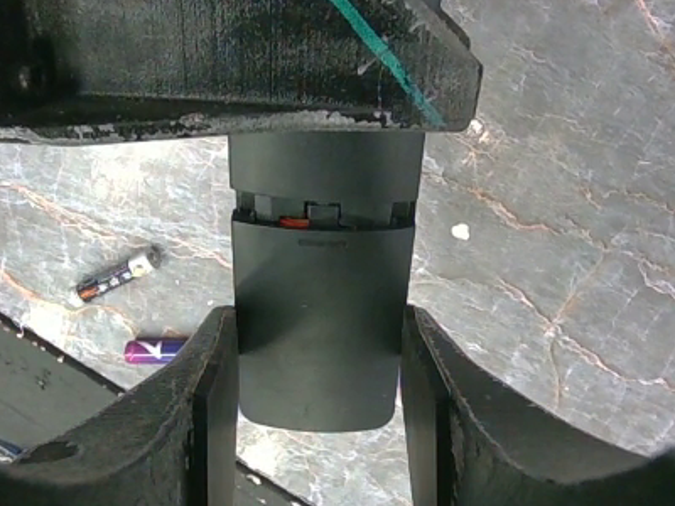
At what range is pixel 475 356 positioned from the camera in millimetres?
279

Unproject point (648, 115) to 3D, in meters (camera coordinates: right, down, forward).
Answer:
(0.113, -0.050, 0.239)

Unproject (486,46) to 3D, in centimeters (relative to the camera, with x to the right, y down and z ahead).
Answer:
(5.4, -7.5, 23.7)

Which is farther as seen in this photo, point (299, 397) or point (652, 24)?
point (652, 24)

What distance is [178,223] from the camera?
0.274 metres

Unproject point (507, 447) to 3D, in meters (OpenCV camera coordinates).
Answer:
(0.019, 0.022, 0.075)

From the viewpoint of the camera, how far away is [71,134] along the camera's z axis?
0.332 feet

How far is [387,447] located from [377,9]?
0.233 metres

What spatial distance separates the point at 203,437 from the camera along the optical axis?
0.090 meters

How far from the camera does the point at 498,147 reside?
0.249m

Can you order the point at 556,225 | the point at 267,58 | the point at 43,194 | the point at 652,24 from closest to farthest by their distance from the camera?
the point at 267,58
the point at 652,24
the point at 556,225
the point at 43,194

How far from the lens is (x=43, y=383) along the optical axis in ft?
1.010

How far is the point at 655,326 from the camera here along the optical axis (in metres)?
0.265

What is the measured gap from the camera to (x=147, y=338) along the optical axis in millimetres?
294

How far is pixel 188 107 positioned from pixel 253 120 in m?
0.011

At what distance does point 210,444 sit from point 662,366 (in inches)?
9.14

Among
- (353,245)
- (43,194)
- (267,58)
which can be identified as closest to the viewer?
(267,58)

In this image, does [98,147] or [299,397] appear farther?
[98,147]

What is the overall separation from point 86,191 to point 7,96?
0.594ft

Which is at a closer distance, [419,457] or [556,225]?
[419,457]

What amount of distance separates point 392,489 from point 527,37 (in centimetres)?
20.4

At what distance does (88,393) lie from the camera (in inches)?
12.09

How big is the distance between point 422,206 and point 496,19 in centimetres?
7.4
